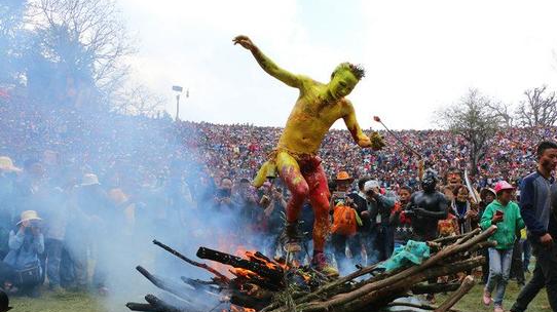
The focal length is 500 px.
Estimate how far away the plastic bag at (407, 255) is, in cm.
402.7
